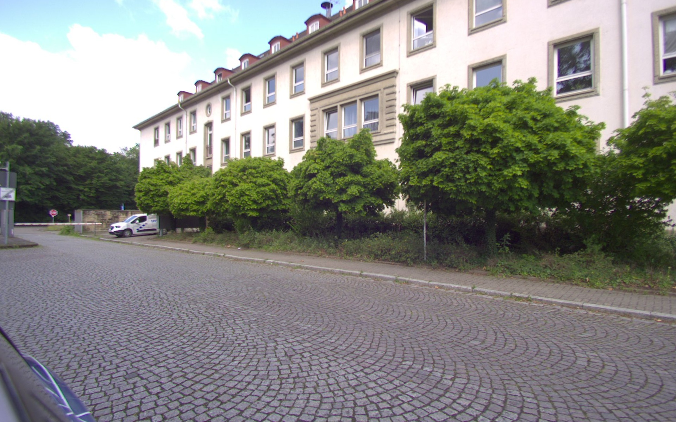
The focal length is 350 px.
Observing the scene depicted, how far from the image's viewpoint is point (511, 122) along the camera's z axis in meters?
8.35

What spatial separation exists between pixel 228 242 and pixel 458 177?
13047 mm

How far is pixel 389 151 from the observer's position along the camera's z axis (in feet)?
57.6

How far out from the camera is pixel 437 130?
29.4 ft

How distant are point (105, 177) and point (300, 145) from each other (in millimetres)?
72885

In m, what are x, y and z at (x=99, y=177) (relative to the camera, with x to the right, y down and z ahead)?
(-49.10, -6.70, 73.96)

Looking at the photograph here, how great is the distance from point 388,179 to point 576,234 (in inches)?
228

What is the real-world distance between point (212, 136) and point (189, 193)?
10.6 meters

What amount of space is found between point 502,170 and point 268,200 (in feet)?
35.7

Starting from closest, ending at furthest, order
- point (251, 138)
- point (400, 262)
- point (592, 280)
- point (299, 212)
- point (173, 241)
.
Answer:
point (592, 280) → point (400, 262) → point (299, 212) → point (173, 241) → point (251, 138)

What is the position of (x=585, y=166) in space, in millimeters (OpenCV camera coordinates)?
(5588, -942, 7775)

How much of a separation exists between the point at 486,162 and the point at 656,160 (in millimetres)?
3196

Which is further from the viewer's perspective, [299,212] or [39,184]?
[39,184]

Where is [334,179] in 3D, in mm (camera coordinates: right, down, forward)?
(62, -1050, 12659)

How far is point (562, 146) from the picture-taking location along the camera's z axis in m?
7.62

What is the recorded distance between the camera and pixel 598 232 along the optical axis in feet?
31.1

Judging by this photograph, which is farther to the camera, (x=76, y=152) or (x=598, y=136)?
(x=76, y=152)

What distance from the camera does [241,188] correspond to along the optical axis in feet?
52.4

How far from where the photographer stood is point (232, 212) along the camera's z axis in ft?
55.4

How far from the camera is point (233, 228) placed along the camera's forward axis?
2480cm

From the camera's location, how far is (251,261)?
43.8 ft

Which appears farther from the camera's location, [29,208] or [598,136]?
[29,208]

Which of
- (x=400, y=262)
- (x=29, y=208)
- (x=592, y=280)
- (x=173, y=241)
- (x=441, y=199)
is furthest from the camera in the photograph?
(x=29, y=208)
